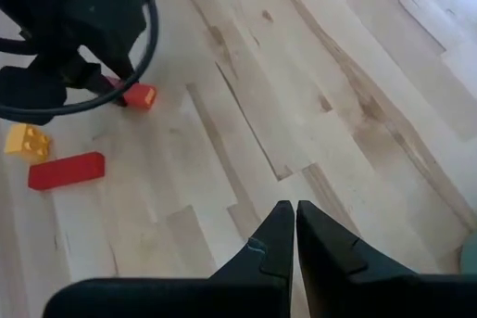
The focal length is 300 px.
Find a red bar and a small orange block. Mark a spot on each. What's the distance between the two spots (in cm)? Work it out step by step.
Red bar: at (80, 168), depth: about 31.5 cm
Small orange block: at (141, 94), depth: about 33.7 cm
Offset in the image plane: about 10.0 cm
Depth offset = 33.7 - 31.5 = 2.2 cm
Distance = sqrt(offset in the image plane^2 + depth offset^2) = sqrt(10.0^2 + 2.2^2) = 10.2 cm
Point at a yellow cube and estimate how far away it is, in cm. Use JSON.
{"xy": [28, 142], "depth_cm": 31.3}
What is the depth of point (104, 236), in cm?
29.9
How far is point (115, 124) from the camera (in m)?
0.342
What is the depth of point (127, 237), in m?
0.297
